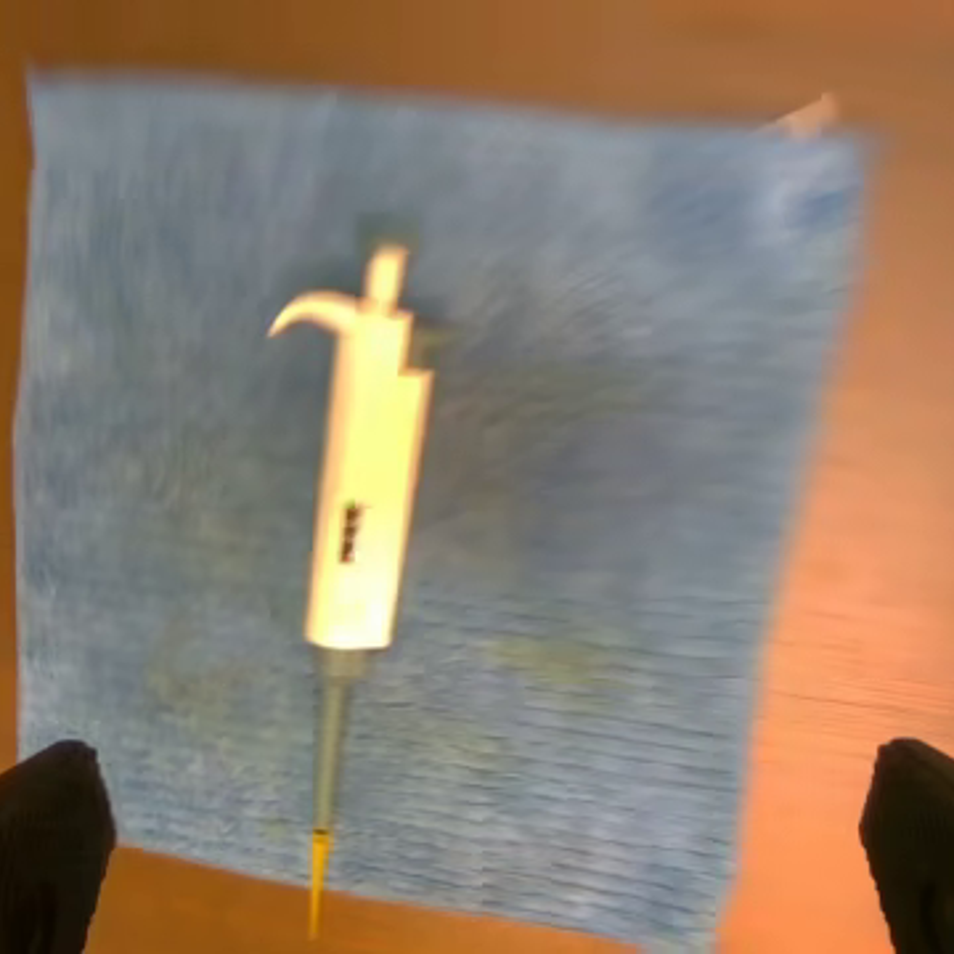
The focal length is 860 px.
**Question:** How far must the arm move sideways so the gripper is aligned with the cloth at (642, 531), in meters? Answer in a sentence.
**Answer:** With respect to the gripper tips, the lateral displacement of the cloth at (642, 531) is 0.052 meters right.

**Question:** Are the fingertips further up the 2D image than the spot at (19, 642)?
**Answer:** No.

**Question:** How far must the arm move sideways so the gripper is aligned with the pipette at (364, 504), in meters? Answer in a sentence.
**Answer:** With respect to the gripper tips, the lateral displacement of the pipette at (364, 504) is 0.047 meters left.

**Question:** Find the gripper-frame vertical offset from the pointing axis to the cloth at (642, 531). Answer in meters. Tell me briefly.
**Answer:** Go 0.082 meters down.

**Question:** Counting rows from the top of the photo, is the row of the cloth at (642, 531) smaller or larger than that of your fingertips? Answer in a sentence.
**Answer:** The row number is smaller for the cloth at (642, 531).

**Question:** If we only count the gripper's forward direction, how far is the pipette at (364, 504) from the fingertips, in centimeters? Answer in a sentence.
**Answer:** Ignoring sideways offset, the pipette at (364, 504) is ahead of the fingertips along the approach axis by 19.1 centimeters.

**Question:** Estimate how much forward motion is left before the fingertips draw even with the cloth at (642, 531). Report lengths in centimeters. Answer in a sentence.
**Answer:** Only counting the approach direction, the cloth at (642, 531) is forward of the fingertip plane by 20.5 centimeters.

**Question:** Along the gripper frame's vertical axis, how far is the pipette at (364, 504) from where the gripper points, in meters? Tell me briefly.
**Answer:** Move the gripper 0.067 meters down.

